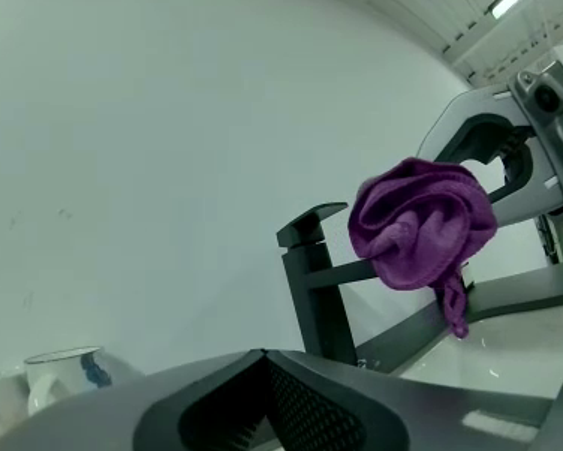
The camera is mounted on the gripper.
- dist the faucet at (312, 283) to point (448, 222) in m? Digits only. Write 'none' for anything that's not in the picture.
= 0.15
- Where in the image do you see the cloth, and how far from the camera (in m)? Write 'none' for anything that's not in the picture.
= (424, 224), 0.12 metres
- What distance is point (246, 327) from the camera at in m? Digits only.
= 0.25
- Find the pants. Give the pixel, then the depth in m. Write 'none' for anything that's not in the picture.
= none
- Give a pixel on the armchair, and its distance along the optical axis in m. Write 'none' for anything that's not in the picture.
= none
